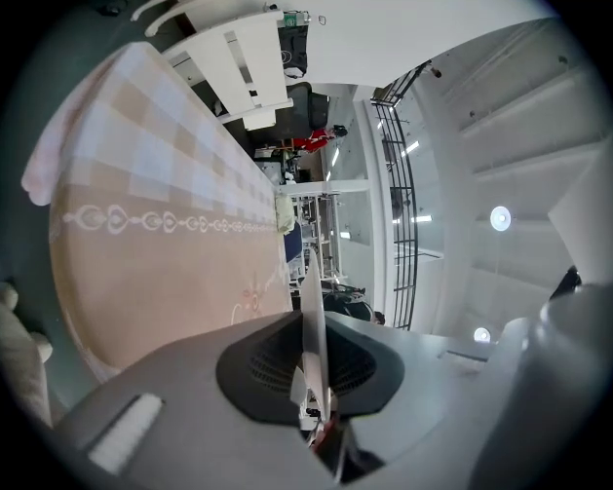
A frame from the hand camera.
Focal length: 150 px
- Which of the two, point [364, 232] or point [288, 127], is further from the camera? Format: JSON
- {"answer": "point [364, 232]"}
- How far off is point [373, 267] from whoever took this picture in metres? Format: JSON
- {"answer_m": 3.19}
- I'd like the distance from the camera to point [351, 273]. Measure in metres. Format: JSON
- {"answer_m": 4.32}
